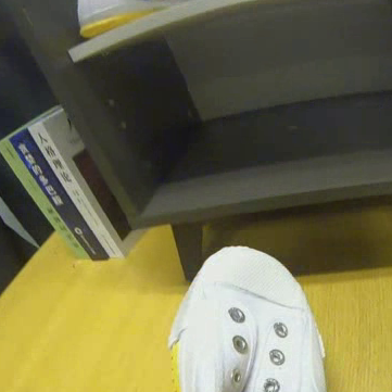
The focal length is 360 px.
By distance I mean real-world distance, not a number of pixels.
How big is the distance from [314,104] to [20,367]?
0.592m

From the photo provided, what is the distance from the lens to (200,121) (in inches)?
23.38

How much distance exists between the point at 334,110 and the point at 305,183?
21.9cm

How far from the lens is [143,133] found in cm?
40.5

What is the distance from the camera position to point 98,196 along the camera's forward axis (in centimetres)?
48.3

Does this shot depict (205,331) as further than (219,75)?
No

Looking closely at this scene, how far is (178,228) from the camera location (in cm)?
37.4

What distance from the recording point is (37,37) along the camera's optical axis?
0.257 m

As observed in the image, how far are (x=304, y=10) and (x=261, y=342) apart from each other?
0.537 m

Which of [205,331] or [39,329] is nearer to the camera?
[205,331]

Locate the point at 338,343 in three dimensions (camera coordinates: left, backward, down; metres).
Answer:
(-0.120, -0.256, 0.137)

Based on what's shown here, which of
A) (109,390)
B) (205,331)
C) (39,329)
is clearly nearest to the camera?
(205,331)

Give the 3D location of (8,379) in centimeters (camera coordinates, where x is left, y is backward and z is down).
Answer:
(25.9, -36.6, 26.2)

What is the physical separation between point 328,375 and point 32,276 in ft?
1.721

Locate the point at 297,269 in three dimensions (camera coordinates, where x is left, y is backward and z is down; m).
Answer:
(-0.107, -0.356, 0.087)

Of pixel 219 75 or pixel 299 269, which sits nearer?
pixel 299 269

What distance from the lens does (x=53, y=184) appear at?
0.474 meters

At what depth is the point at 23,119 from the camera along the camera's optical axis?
0.748m

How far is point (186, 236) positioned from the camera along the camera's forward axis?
376mm

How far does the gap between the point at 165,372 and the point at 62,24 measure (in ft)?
1.271

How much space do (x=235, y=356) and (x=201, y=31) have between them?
55.1 centimetres

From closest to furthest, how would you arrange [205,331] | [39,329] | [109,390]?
1. [205,331]
2. [109,390]
3. [39,329]

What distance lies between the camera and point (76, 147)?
0.465 meters
